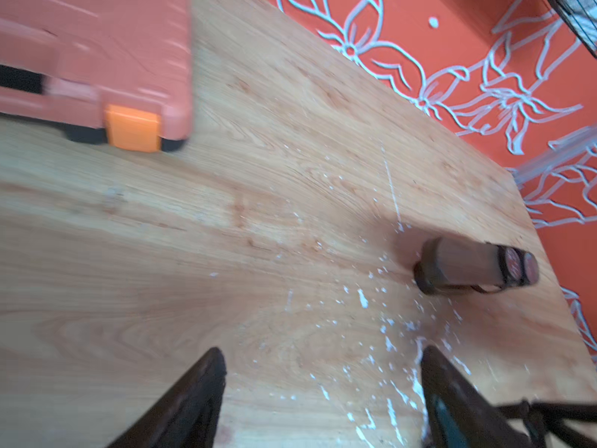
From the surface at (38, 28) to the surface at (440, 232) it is 0.499 metres.
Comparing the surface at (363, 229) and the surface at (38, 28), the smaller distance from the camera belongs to the surface at (38, 28).
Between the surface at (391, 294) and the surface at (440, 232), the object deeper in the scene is the surface at (440, 232).
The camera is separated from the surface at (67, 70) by 0.200 metres.
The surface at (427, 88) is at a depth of 0.542 metres.
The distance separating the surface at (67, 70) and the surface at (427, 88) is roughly 0.606 metres.
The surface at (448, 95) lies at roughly 0.548 metres from the camera.
